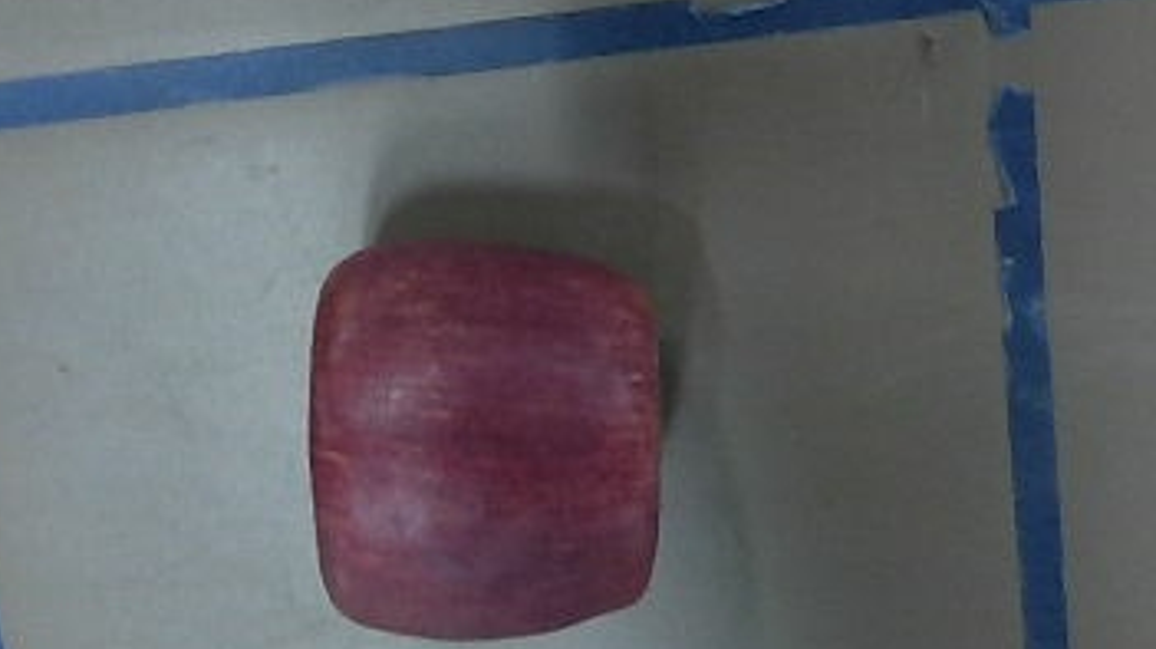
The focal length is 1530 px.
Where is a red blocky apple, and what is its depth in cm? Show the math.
Position in the image: (482, 373)
Endpoints: (485, 245), (485, 637)
Size in the image = 637 - 245 = 392 px
True size: about 7.2 cm
Depth = focal length * true size / size in the image = 1530 * 7.2 / 392 = 28.1 cm
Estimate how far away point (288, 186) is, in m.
0.325
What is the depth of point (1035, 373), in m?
0.331
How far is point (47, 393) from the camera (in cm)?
33.6
